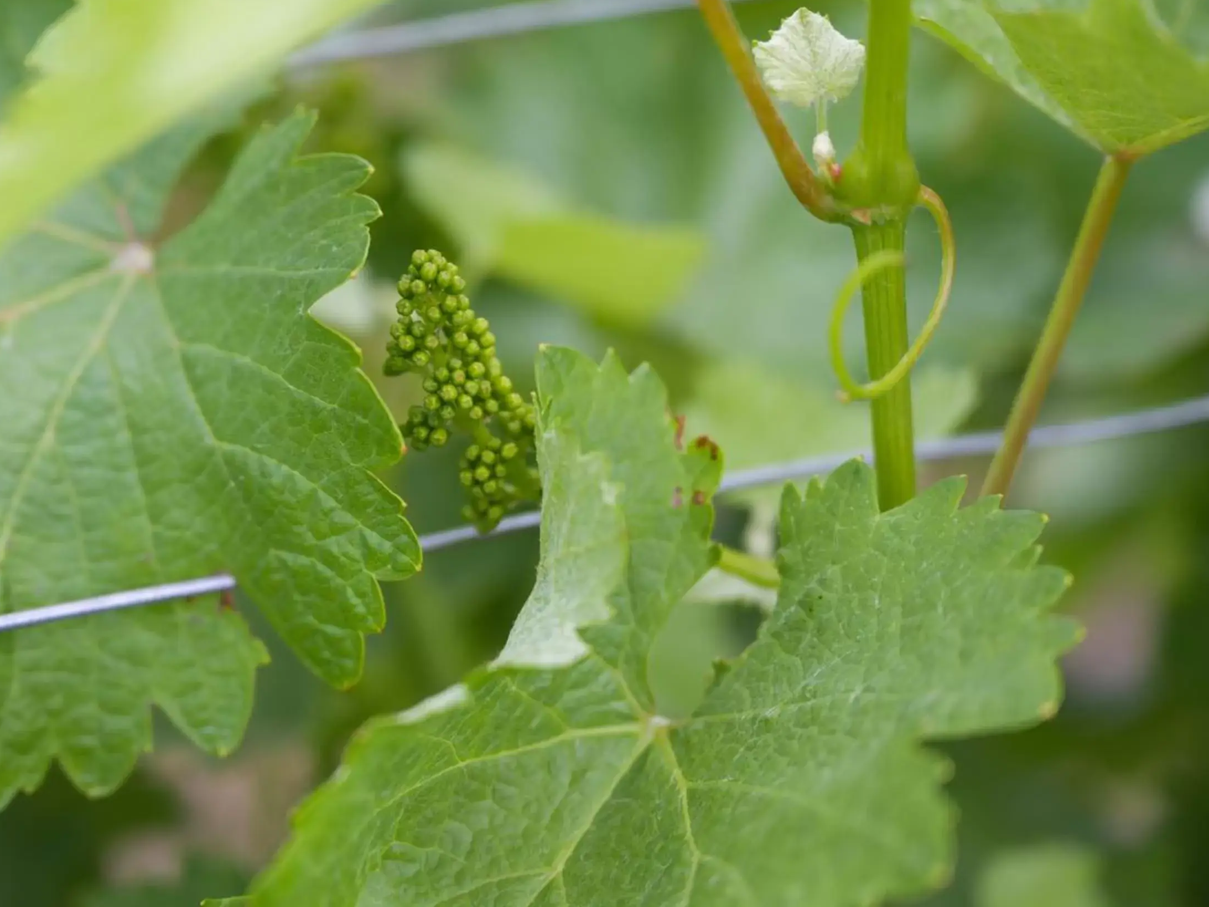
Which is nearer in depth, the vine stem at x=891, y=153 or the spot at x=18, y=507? The vine stem at x=891, y=153.
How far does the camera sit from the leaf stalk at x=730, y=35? 0.396 m.
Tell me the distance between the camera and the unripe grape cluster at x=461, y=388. 0.414 m.
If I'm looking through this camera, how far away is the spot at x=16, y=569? 0.446 m.
